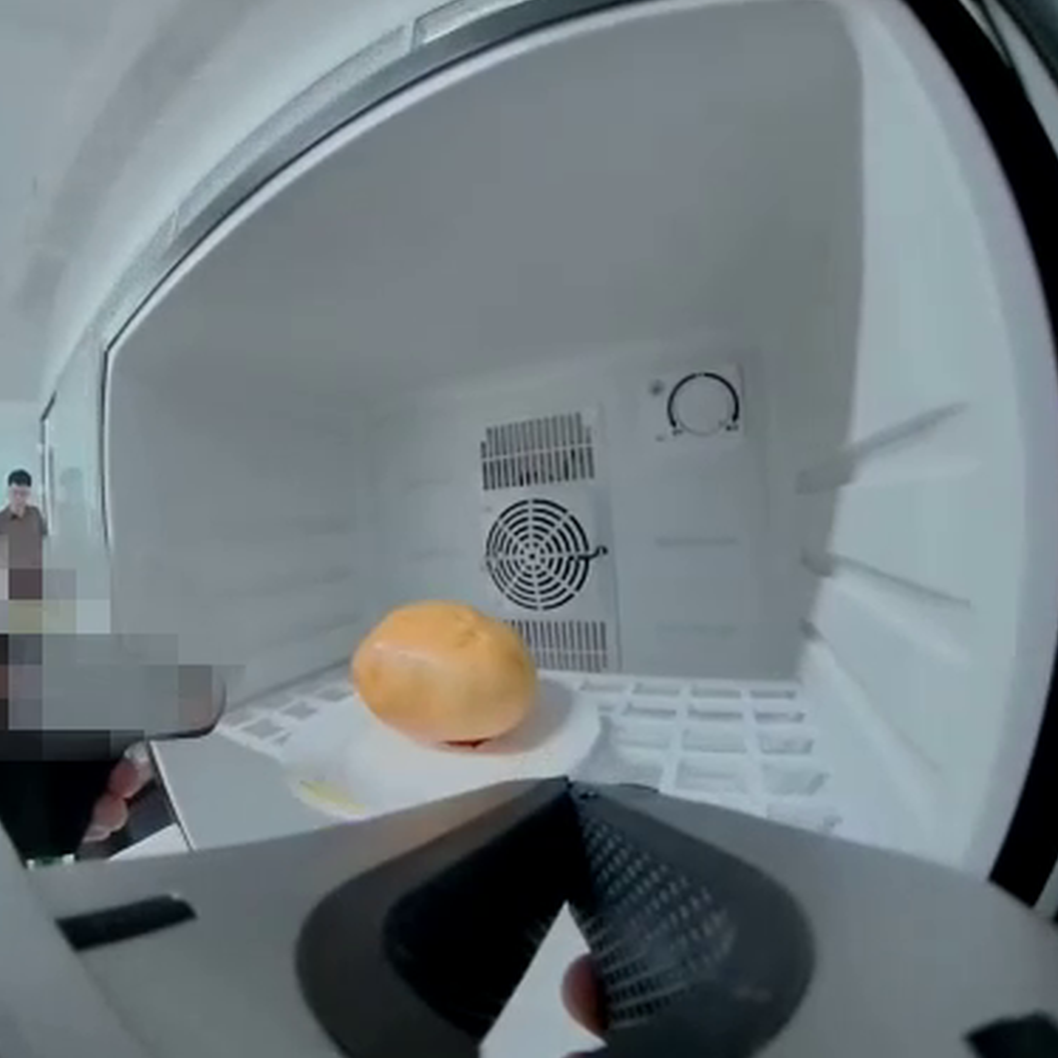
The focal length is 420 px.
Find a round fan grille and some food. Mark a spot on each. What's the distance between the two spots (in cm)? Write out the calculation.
Round fan grille: at (541, 555), depth ≈ 29.8 cm
Food: at (445, 674), depth ≈ 16.9 cm
Difference across the image ≈ 6.1 cm
Depth difference = 29.8 - 16.9 = 12.9 cm
Distance = sqrt(difference across the image^2 + depth difference^2) = sqrt(6.1^2 + 12.9^2) = 14.3 cm
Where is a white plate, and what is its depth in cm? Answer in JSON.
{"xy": [346, 759], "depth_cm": 18.3}
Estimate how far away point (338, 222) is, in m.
0.119
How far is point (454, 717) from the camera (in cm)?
17.0
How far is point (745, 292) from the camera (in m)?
0.185
